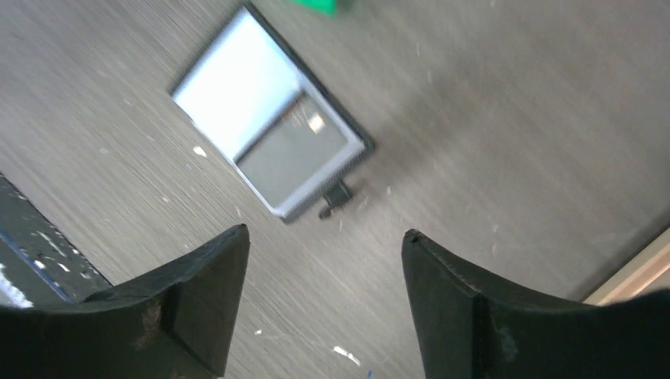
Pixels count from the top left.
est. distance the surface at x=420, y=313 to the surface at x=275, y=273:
21.4 centimetres.
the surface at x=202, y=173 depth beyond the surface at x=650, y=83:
8.9 centimetres.
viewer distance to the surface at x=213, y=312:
11.1 centimetres.
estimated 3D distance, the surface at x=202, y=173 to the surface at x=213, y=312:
22.3 centimetres.
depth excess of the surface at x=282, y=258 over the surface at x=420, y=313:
18.8 centimetres.
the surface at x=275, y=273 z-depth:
31.9 centimetres.
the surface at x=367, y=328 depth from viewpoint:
31.1 centimetres.
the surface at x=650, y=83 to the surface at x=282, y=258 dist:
30.1 centimetres.
